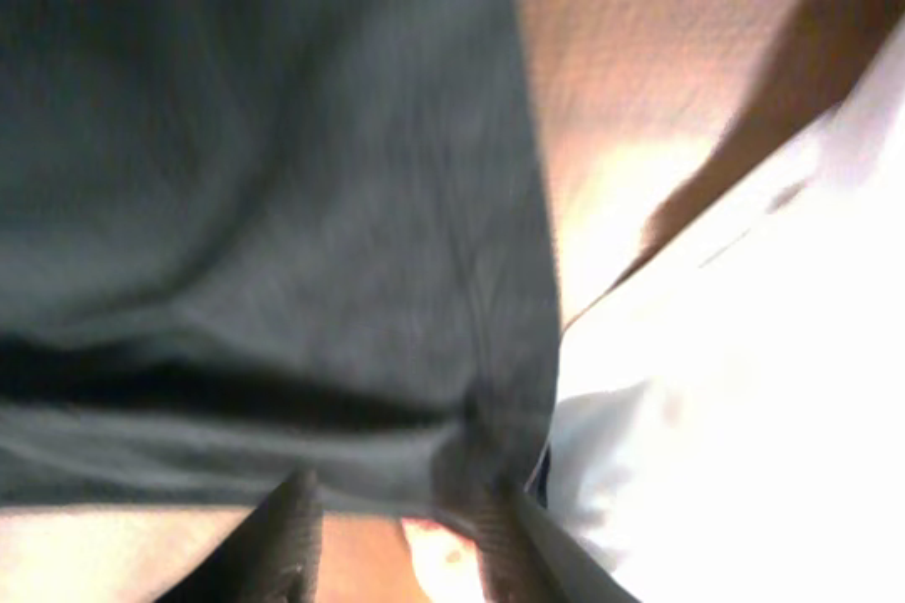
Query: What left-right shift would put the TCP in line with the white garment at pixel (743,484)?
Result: right 3.9 inches
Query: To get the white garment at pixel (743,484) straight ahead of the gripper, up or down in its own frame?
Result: down
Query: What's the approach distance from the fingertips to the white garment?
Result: 1.8 inches
